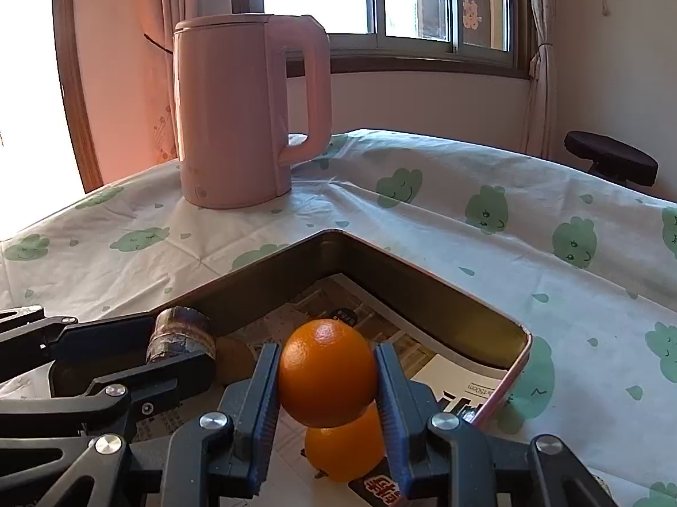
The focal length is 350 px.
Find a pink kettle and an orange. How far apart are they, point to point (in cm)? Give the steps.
Pink kettle: at (229, 60), depth ≈ 30.4 cm
Orange: at (328, 375), depth ≈ 10.2 cm
Offset across the image ≈ 25.7 cm
Depth offset = 30.4 - 10.2 = 20.2 cm
Distance = √(offset across the image² + depth offset²) = √(25.7² + 20.2²) = 32.7 cm
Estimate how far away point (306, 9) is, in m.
1.06
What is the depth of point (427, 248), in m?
0.29
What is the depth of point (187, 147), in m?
0.37
